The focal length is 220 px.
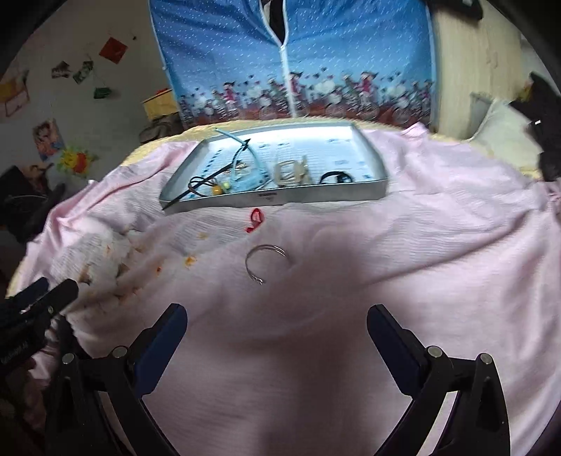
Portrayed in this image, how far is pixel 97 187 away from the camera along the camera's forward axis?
0.397 metres

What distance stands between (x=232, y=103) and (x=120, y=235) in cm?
111.0

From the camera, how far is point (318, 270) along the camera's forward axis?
19.0 centimetres

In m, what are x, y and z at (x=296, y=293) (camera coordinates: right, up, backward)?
(0.016, -0.040, -0.174)

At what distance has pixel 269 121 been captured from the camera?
1.914ft

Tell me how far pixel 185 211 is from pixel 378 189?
0.274 metres

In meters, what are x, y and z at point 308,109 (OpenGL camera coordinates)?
(0.162, 0.694, -0.948)

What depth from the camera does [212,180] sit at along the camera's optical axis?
362 mm

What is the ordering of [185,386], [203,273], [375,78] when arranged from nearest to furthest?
[185,386], [203,273], [375,78]

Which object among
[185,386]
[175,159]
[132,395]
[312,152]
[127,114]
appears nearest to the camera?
[132,395]

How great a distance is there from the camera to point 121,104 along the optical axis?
1482 millimetres

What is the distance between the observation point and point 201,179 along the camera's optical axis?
0.375 meters

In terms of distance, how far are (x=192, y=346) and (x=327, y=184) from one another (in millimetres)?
227

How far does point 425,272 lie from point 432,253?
0.132ft

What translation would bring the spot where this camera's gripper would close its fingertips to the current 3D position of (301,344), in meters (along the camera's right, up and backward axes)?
(0.016, -0.035, -0.014)

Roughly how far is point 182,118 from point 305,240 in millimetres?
1435

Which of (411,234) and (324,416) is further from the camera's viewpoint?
(411,234)

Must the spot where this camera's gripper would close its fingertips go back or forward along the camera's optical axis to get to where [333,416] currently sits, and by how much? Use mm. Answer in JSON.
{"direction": "back", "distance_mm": 26}

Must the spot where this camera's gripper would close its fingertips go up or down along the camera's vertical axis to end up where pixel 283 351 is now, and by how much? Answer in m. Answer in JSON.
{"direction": "down", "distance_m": 0.040}

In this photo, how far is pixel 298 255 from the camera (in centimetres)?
20.7

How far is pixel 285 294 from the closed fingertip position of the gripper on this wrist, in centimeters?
4.5

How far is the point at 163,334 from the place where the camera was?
77 millimetres

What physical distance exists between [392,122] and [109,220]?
3.965 ft

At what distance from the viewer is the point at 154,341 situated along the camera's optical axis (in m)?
0.069

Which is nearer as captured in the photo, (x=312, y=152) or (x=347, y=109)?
(x=312, y=152)

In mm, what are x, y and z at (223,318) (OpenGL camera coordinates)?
(-42, -58, -158)

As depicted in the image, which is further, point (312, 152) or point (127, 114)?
point (127, 114)
